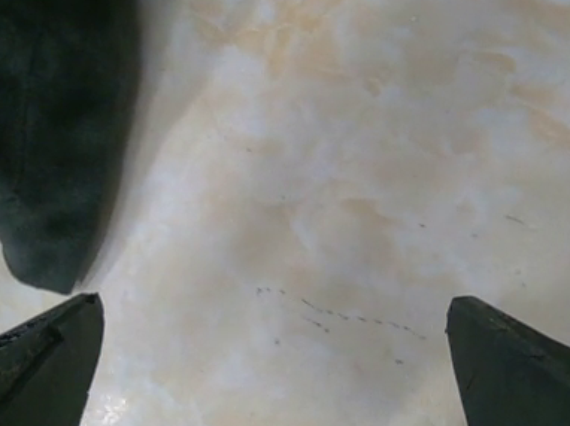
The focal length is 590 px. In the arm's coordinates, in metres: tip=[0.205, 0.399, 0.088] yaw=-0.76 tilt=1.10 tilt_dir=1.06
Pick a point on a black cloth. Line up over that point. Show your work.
Black cloth: pixel (2, 52)
Where the gripper would land: (364, 319)
Offset right in the picture: about -0.121 m
Offset up in the picture: about 0.100 m
Picture right, in the arm's axes = (cos(yaw), sin(yaw)) = (cos(-0.76), sin(-0.76)) = (0.725, -0.689)
Picture up, in the arm's axes = (-sin(yaw), cos(yaw)) = (0.689, 0.725)
Move = offset right * picture right + offset up * picture up = -0.121 * (0.725, -0.689) + 0.100 * (0.689, 0.725) = (-0.019, 0.156) m
Goal = tip + move = (0.205, 0.399) + (-0.019, 0.156) = (0.186, 0.555) m
Length of the move = sqrt((-0.019)^2 + 0.156^2) = 0.157 m
Lined up before moving (within 0.02 m)? 0.157 >= 0.02, so no
